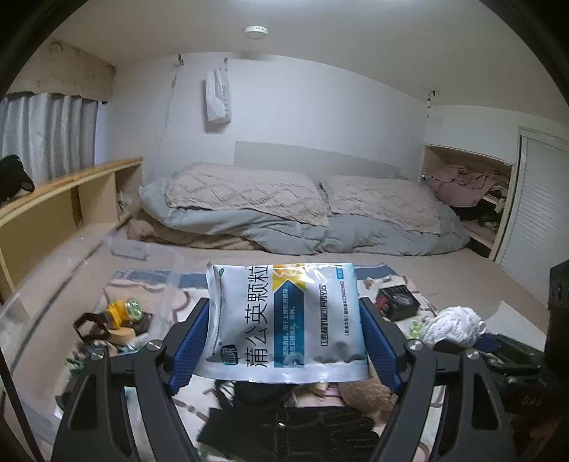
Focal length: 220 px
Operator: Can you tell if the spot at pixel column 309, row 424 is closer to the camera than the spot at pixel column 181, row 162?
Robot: Yes.
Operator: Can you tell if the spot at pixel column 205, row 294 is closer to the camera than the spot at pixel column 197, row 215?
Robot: Yes.
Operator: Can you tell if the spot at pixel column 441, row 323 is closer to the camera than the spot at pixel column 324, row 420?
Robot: Yes.
